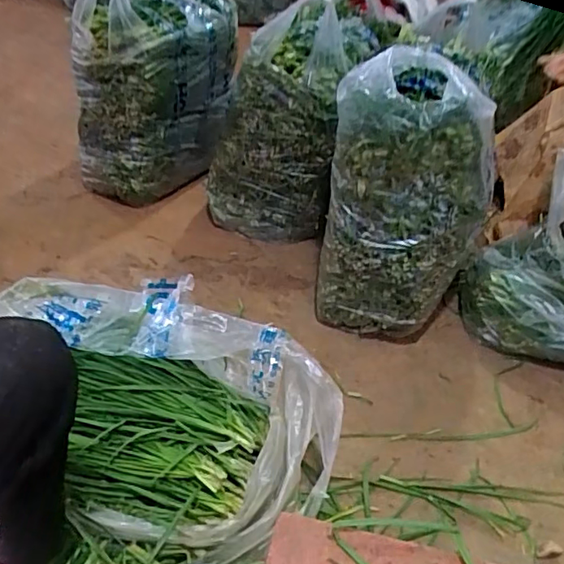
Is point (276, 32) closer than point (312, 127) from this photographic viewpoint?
Yes

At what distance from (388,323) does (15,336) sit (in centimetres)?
92.7

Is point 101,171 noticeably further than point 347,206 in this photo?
Yes

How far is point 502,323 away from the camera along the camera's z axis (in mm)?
1295

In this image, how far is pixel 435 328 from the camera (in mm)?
1388

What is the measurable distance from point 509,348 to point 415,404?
12.28 inches

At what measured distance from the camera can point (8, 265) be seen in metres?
1.452

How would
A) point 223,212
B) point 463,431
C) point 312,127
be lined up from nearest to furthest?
1. point 463,431
2. point 312,127
3. point 223,212

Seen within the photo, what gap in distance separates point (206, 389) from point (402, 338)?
0.602 meters

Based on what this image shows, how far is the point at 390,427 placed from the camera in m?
1.125

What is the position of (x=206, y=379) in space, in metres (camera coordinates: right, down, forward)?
(-0.127, 0.165, 0.906)

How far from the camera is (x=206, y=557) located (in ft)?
2.358

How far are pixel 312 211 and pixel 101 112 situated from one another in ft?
2.151

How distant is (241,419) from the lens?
2.793ft

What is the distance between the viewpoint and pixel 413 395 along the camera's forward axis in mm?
1180

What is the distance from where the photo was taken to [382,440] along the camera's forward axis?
109.8 cm

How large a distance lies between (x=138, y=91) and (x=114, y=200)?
425 millimetres

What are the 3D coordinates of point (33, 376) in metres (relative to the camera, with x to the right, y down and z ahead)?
(-0.214, 0.082, 0.463)

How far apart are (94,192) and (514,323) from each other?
52.63 inches

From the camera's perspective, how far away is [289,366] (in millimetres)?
847

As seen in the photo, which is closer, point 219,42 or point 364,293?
point 364,293

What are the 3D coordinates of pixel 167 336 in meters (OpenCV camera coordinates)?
(-0.185, 0.088, 0.865)

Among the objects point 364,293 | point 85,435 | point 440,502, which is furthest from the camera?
point 364,293
